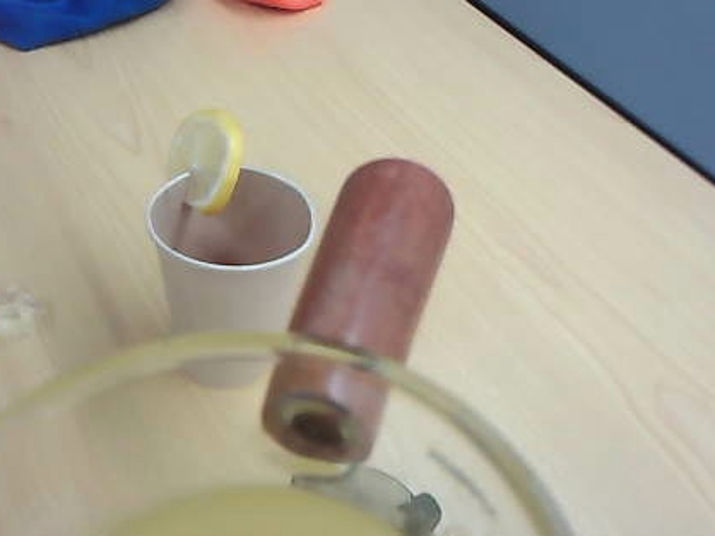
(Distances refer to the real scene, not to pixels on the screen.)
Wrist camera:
### How far does pixel 245,17 sit from pixel 94,208?
28.9cm

### How far does the camera sit from pixel 17,315?
41.3cm

### Would you say pixel 515,464 is behind pixel 94,208, depth-wise, from the camera's view? Reply YES or NO.
NO

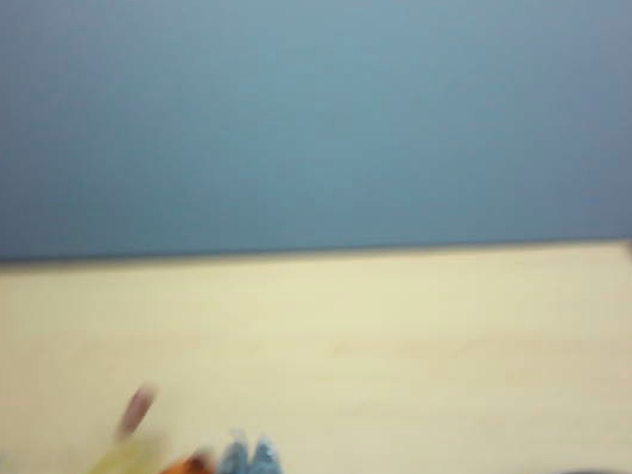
### How far does pixel 301,45 sit from pixel 31,469?
51.0cm

### How far does the camera sit from pixel 399,467?
44.9cm

### Would you say pixel 600,373 is behind pixel 301,45, depth-wise, from the camera's view? Reply YES or NO.
NO

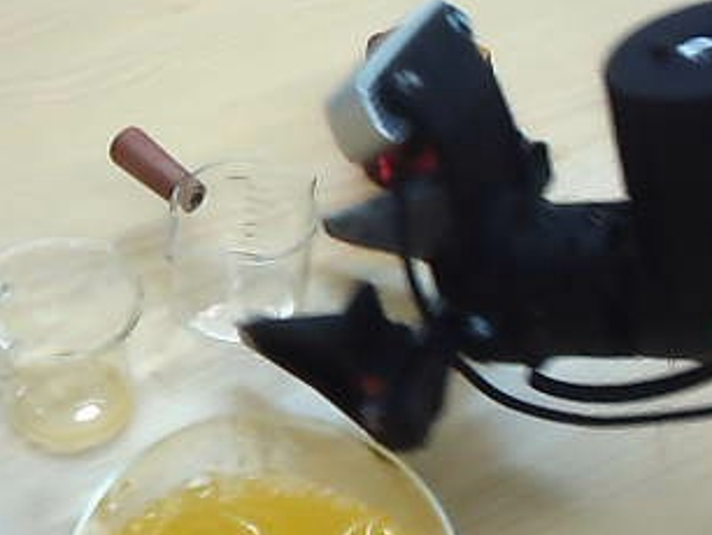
### How far does pixel 485,133 sit from pixel 503,424?
13.7cm

### How far does the camera sit from pixel 685,268?
32.6cm

### Would you say pixel 250,217 is behind pixel 589,533, depth-wise, from the camera's view? Reply YES or NO.
YES

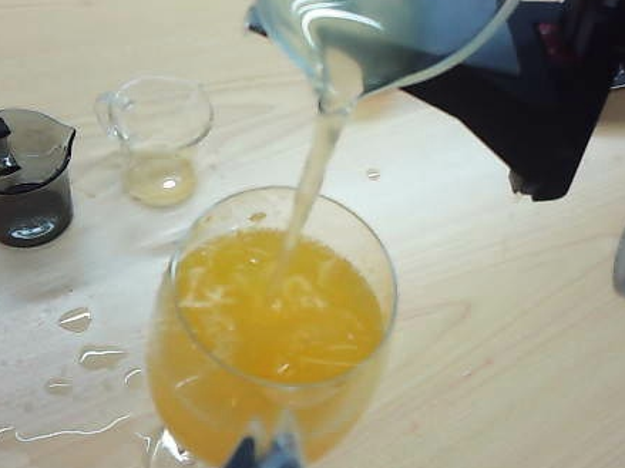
### How far does pixel 424,78 sit from pixel 155,33?
39.9cm

### How far does the camera sit from pixel 457,191?
48.3cm

### Would you say pixel 44,447 is behind pixel 155,33, depth-wise, from the camera's view? Reply YES or NO.
NO

